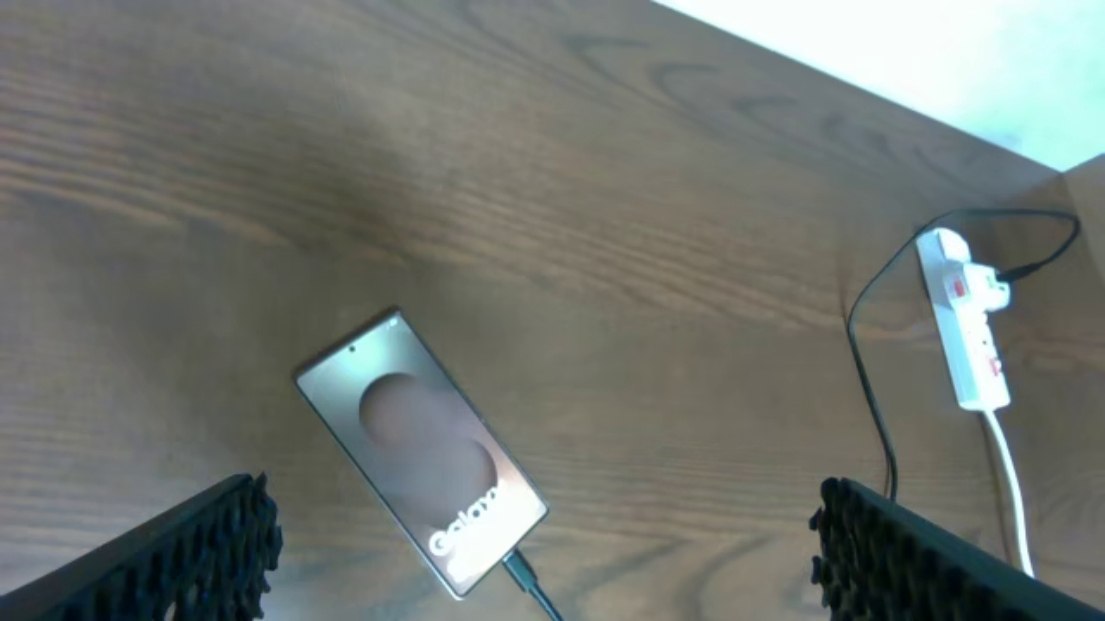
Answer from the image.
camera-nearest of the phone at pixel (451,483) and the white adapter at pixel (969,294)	phone
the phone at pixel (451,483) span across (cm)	8
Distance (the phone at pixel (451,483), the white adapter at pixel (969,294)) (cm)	57
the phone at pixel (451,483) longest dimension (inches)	7
